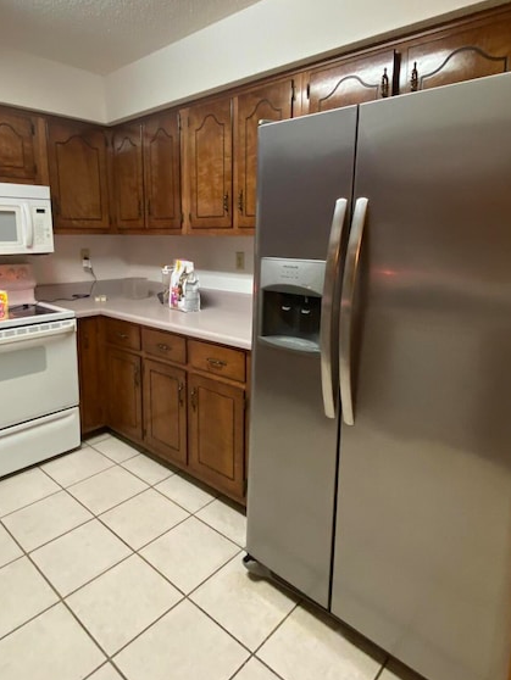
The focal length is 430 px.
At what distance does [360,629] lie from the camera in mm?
1528

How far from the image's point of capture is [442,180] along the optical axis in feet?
3.55

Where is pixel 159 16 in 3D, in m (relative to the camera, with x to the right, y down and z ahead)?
(-0.48, -1.62, 1.94)

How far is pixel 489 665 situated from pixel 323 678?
50 centimetres

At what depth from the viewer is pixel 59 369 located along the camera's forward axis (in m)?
2.47

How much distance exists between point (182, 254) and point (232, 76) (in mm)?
1267

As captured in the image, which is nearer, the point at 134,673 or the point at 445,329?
the point at 445,329

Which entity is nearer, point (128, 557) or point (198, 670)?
point (198, 670)

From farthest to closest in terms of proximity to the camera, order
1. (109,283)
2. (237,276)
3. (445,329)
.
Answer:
1. (109,283)
2. (237,276)
3. (445,329)

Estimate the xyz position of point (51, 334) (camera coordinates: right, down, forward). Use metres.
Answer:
(-1.16, -0.05, 2.36)

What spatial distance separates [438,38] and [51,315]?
2225mm

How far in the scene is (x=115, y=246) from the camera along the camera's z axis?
11.0ft

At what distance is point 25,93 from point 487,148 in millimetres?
2536

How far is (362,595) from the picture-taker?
58.8 inches

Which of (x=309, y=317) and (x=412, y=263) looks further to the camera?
(x=309, y=317)

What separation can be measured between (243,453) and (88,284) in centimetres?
192

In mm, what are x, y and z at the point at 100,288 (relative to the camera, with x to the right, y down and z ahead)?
(-1224, -425, 3255)

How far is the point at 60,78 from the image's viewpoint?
247cm

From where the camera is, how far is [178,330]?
2.14 m

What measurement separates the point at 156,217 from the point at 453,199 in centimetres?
196

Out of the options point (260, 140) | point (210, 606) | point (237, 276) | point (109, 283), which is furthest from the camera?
point (109, 283)

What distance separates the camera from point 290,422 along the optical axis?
154 centimetres

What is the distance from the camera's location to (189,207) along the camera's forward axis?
240cm
